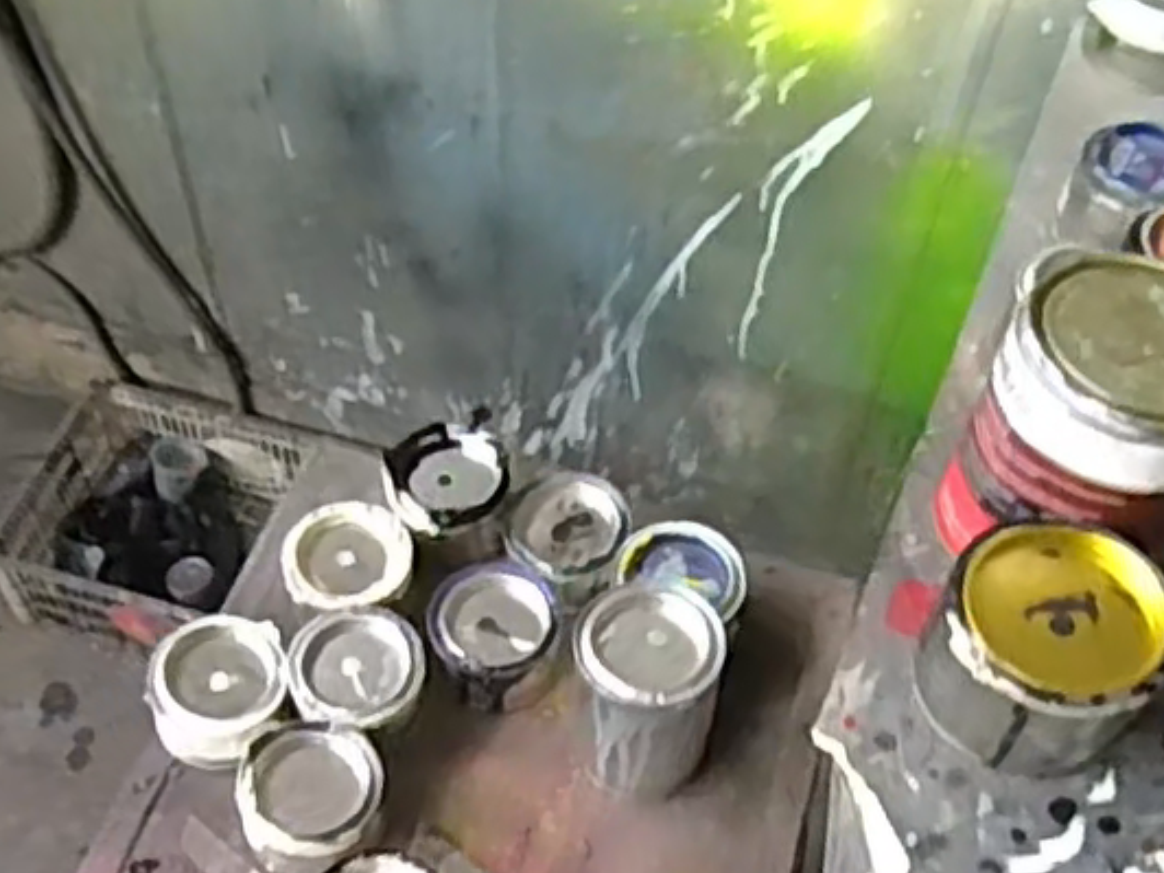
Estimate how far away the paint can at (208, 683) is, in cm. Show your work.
Edge pixels: (217, 614), (217, 770)
Physical size ≈ 8.6 cm
Size in pixels = 770 - 614 = 156 px
Focal length ≈ 1340 px
Distance = focal length · physical size / size in pixels = 1340 · 8.6 / 156 = 73.9 cm
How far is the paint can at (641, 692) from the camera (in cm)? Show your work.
Edge pixels: (643, 580), (643, 803)
Physical size ≈ 11.6 cm
Size in pixels = 803 - 580 = 223 px
Distance = focal length · physical size / size in pixels = 1340 · 11.6 / 223 = 69.7 cm
